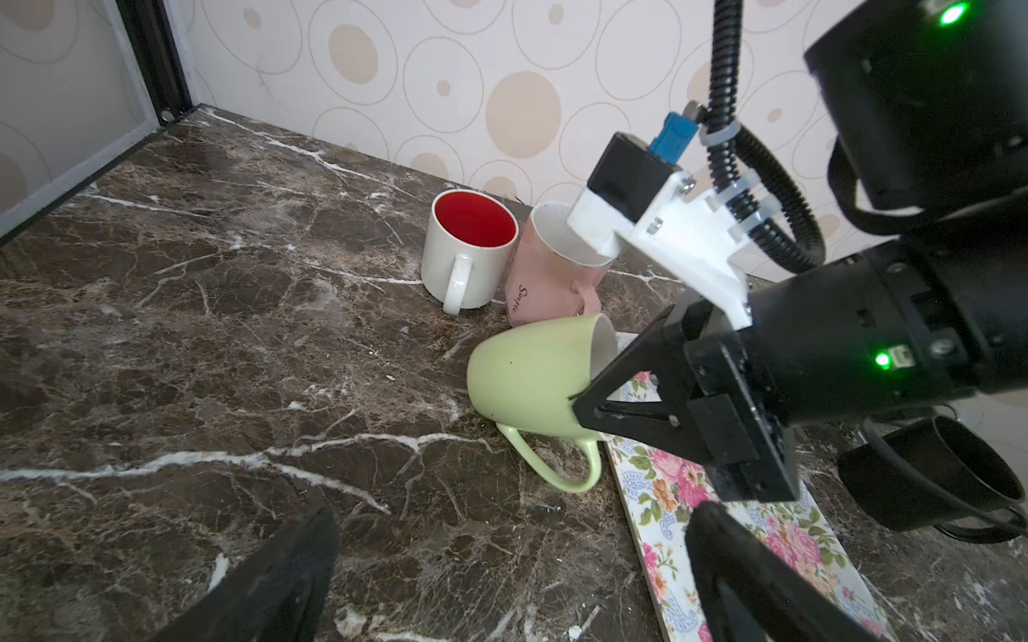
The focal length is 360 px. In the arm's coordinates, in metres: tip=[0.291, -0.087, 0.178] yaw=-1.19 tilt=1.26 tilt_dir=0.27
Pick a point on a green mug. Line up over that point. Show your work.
Green mug: at (535, 379)
Where the gripper would land: (416, 616)
Error right in the picture ≈ 0.045 m
Error up in the picture ≈ 0.110 m
Picture right, in the arm's axes = (cos(yaw), sin(yaw)) = (cos(-1.19), sin(-1.19)) = (0.372, -0.928)
Picture up, in the arm's axes = (-sin(yaw), cos(yaw)) = (0.928, 0.372)
Move = error right × picture right + error up × picture up = 0.045 × (0.372, -0.928) + 0.110 × (0.928, 0.372) = (0.119, -0.001) m
Goal = tip + move = (0.291, -0.087) + (0.119, -0.001) = (0.410, -0.088) m
Length of the move = √(0.119² + (-0.001)²) = 0.119 m
Lined up to begin with (within 0.02 m)? 0.119 ≥ 0.02, so no
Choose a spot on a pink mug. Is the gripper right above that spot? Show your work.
Pink mug: at (551, 279)
Where the gripper would land: (416, 616)
Error right in the picture ≈ 0.059 m
Error up in the picture ≈ 0.197 m
Picture right, in the arm's axes = (cos(yaw), sin(yaw)) = (cos(-1.19), sin(-1.19)) = (0.372, -0.928)
Picture up, in the arm's axes = (-sin(yaw), cos(yaw)) = (0.928, 0.372)
Move = error right × picture right + error up × picture up = 0.059 × (0.372, -0.928) + 0.197 × (0.928, 0.372) = (0.205, 0.019) m
Goal = tip + move = (0.291, -0.087) + (0.205, 0.019) = (0.496, -0.068) m
Length of the move = √(0.205² + 0.019²) = 0.206 m
Lined up (within 0.02 m)? 0.206 ≥ 0.02, so no
